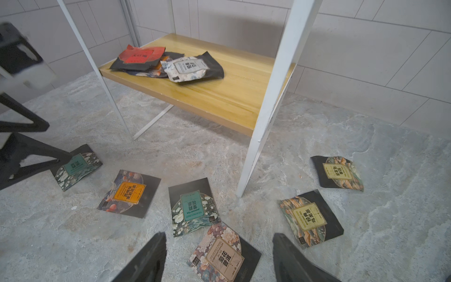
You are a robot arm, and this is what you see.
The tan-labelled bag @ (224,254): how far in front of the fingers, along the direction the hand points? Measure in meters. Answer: About 0.091 m along the axis.
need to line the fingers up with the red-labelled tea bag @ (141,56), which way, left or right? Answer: Going by the photo, left.
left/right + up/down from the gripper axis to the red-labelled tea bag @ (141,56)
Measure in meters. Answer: The gripper should go 0.140 m to the left and 0.100 m up.
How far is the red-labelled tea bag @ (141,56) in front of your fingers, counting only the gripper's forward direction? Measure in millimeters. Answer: 255 mm ahead.
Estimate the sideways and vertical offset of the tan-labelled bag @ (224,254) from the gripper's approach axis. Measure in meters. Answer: The alignment correction needed for the tan-labelled bag @ (224,254) in the tool frame is 0.009 m to the right and 0.160 m down.
